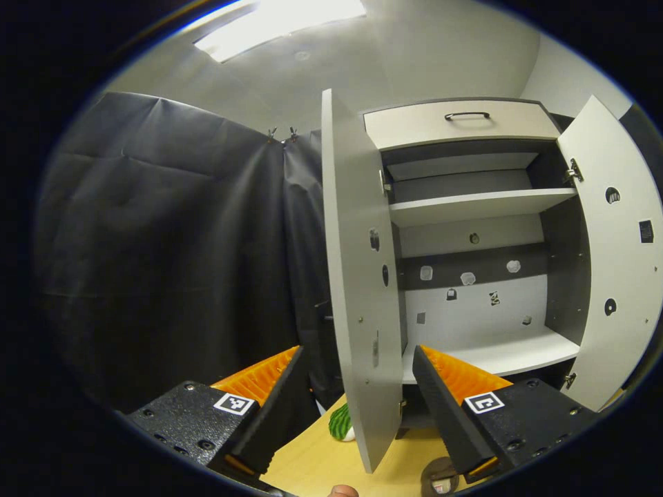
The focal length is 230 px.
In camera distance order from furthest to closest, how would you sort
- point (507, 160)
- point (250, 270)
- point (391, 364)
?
point (250, 270), point (507, 160), point (391, 364)

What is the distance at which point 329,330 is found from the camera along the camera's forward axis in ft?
2.546

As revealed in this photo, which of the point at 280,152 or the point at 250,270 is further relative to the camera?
the point at 280,152

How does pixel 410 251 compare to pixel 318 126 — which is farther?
pixel 318 126

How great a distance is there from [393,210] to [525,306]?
0.564 meters

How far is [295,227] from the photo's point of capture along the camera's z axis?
85.5cm

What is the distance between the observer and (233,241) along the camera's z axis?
0.655 meters

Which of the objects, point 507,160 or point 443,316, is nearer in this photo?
point 507,160

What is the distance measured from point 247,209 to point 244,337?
1.575ft

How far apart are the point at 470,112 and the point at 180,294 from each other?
33.18 inches

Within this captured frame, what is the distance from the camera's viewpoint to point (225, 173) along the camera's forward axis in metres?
0.657

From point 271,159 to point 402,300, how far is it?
2.714 ft

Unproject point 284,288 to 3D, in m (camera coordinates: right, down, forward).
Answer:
(-0.178, 0.171, 0.807)

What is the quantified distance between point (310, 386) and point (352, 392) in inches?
31.16

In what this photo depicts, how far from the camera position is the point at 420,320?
627mm

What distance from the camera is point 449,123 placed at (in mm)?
363

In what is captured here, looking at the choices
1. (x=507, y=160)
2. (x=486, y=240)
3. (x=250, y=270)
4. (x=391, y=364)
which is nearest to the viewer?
(x=391, y=364)

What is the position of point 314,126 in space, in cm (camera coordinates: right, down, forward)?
(-10.1, -66.9, 92.1)

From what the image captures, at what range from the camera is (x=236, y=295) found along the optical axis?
619 mm

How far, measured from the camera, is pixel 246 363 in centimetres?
56.1

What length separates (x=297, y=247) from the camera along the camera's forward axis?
33.27 inches

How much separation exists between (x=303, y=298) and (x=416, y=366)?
72.5 cm

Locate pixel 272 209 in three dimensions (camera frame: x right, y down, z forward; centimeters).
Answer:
(-23.5, -17.3, 83.6)
